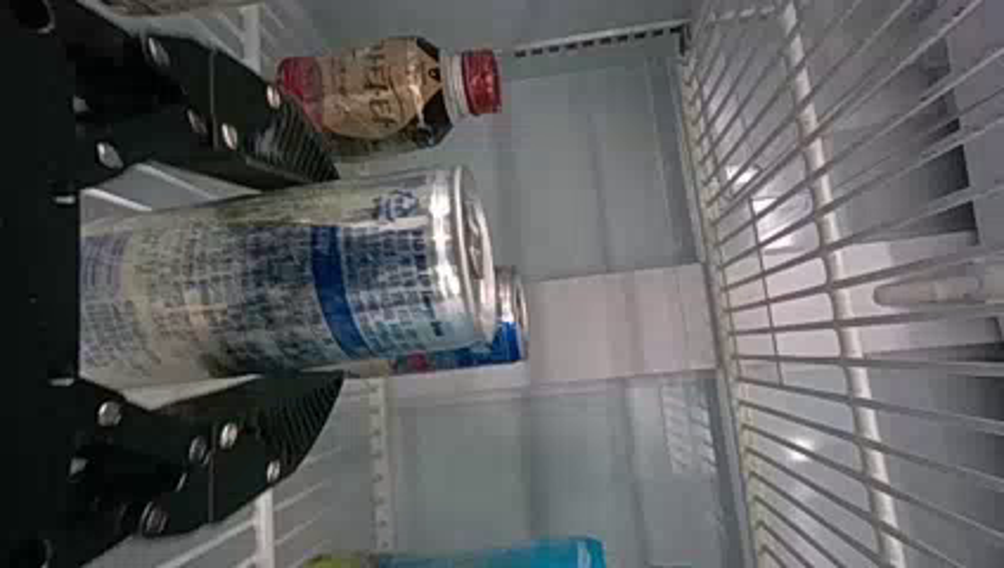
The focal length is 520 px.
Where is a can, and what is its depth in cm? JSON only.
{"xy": [332, 273], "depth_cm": 12.8}
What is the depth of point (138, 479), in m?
0.10
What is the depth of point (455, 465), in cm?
43.1
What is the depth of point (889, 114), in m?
0.39
